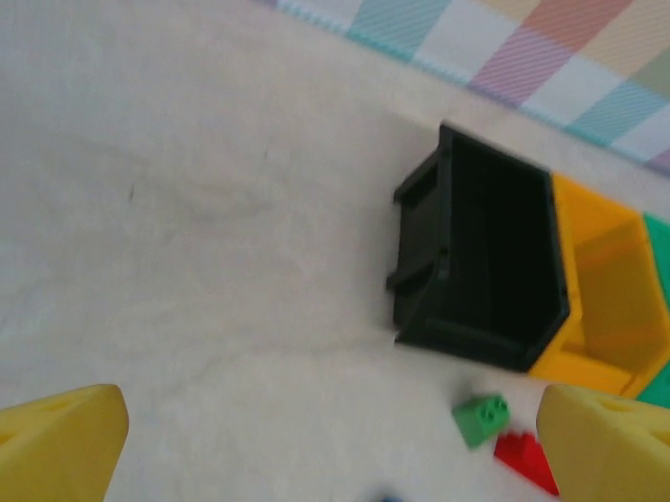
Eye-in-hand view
Question: Between the green lego at (483, 415) and the black bin at (477, 287), which is tinier in actual size?
Answer: green lego

Question: State which way the black bin at (477, 287) must move sideways for it to be horizontally centred in the photo.
Answer: left

Question: Would moving the green lego at (483, 415) left or right bring it to the horizontal centre of the image?
Answer: left

Question: Does the black bin at (477, 287) need to move down or up in the image so that it reaches the green lego at (483, 415)?
Answer: down

